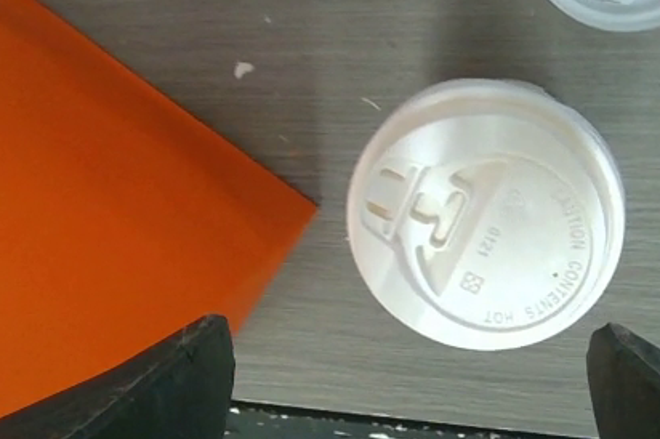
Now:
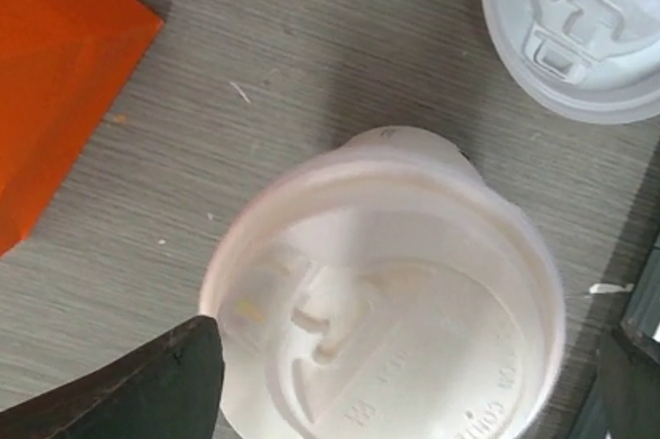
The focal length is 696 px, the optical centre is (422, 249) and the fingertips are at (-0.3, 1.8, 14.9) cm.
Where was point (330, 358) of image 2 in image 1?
[443, 243]
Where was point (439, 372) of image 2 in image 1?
[526, 242]
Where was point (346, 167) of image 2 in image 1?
[426, 98]
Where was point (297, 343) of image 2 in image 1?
[417, 234]
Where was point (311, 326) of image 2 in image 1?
[425, 219]
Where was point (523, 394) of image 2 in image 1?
[593, 252]
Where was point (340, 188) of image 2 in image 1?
[425, 112]
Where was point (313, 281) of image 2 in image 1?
[421, 184]
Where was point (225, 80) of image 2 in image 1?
[358, 98]
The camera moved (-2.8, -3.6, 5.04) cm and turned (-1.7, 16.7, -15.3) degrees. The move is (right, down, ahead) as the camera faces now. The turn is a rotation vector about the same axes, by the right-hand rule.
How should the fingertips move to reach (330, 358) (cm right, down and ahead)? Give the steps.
In image 1: (443, 243)
Lens distortion: small
With the camera's turn undone = (443, 243) rotated by (1.7, -16.7, 15.3) degrees = (242, 200)
Disparity in y = 200 - 358 = -158 px
Pixels from centre = 200 - 249 = -49 px
Depth = (focal length * move down - pixels from centre * move ahead) / disparity = (696 * (-3.6) - (-49) * 5.04) / (-158) = (-2505.6 - (-246.96)) / (-158) = -2258.64 / (-158) = 14.3 cm
Right of the camera = (x - centre x) * depth / focal length = (330 - 422) * 14.3 / 696 = -1.9 cm
Down from the camera = (y - centre y) * depth / focal length = (358 - 249) * 14.3 / 696 = 2.2 cm
Offset = (right, down, depth) - fingertips = (-1.9, 2.2, 14.3) - (-0.3, 1.8, 14.9) = (-1.6, 0.4, -0.6) cm
Between the fingers? yes
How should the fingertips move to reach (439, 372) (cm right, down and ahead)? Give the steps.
In image 1: (526, 242)
Lens distortion: small
With the camera's turn undone = (526, 242) rotated by (1.7, -16.7, 15.3) degrees = (325, 222)
Disparity in y = 222 - 372 = -150 px
Pixels from centre = 222 - 249 = -27 px
Depth = (focal length * move down - pixels from centre * move ahead) / disparity = (696 * (-3.6) - (-27) * 5.04) / (-150) = (-2505.6 - (-136.08)) / (-150) = -2369.52 / (-150) = 15.8 cm
Right of the camera = (x - centre x) * depth / focal length = (439 - 422) * 15.8 / 696 = 0.4 cm
Down from the camera = (y - centre y) * depth / focal length = (372 - 249) * 15.8 / 696 = 2.8 cm
Offset = (right, down, depth) - fingertips = (0.4, 2.8, 15.8) - (-0.3, 1.8, 14.9) = (0.7, 1.0, 0.9) cm
Between the fingers? maybe
